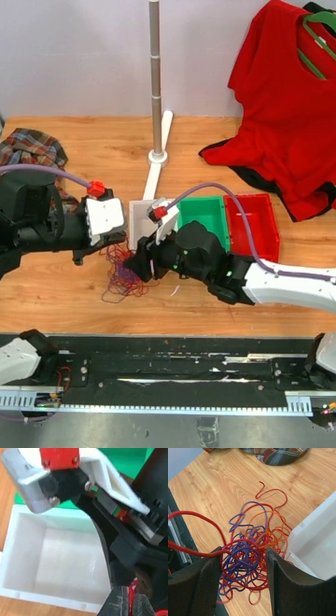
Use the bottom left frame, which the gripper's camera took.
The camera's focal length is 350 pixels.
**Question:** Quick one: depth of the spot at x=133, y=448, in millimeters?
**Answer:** 493 millimeters.

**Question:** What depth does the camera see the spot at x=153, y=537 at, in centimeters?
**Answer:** 20.3 centimeters.

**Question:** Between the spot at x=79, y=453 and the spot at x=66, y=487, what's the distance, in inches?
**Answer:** 0.8 inches.

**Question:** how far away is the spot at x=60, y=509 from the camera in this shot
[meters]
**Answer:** 0.451 meters.

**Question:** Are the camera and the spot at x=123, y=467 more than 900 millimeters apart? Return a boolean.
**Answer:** False

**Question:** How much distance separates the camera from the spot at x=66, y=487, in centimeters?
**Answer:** 18.7 centimeters.

